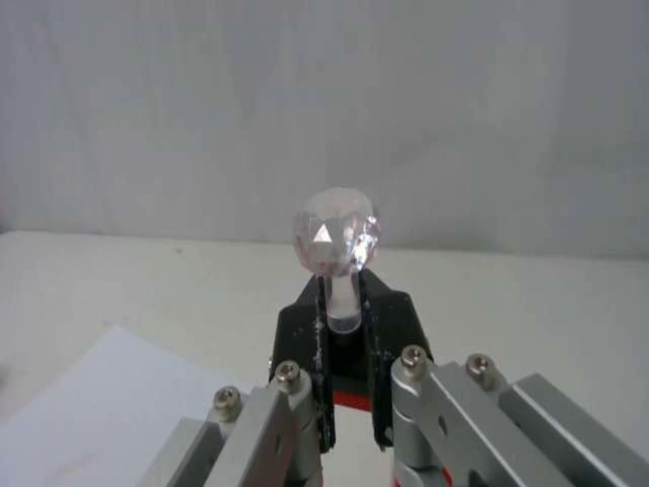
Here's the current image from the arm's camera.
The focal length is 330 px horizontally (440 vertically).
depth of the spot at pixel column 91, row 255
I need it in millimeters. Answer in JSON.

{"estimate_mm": 520}

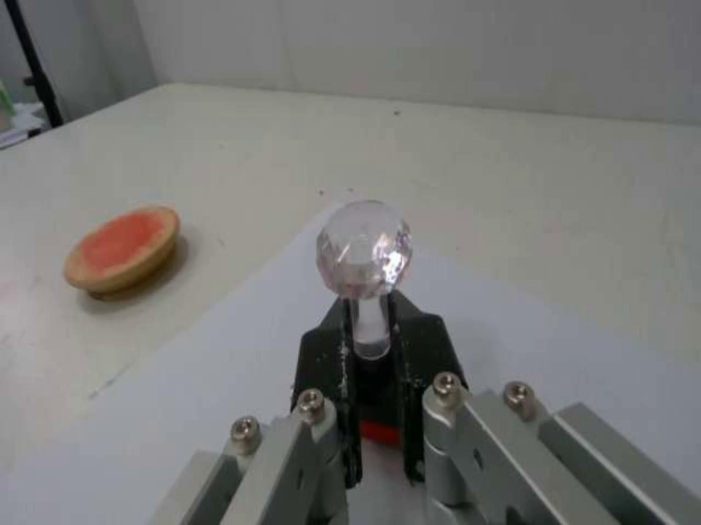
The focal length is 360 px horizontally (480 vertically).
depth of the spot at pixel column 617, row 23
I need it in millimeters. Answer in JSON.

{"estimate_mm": 262}

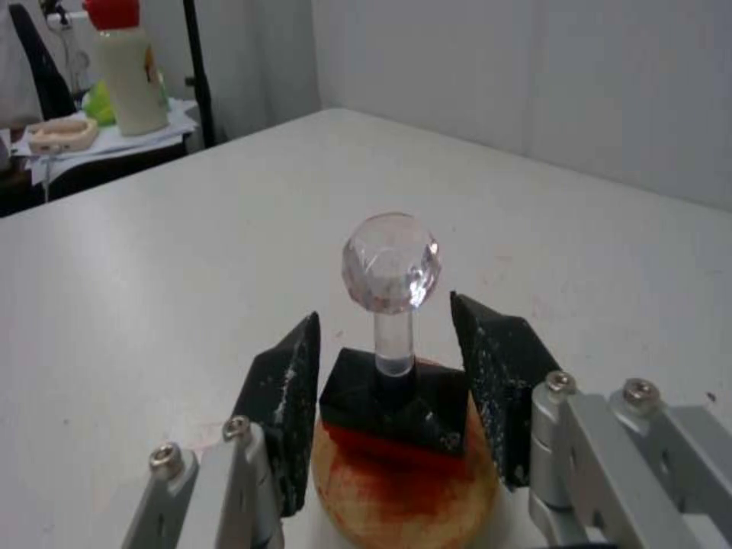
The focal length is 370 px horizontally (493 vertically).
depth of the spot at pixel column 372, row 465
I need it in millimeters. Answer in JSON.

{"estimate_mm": 137}

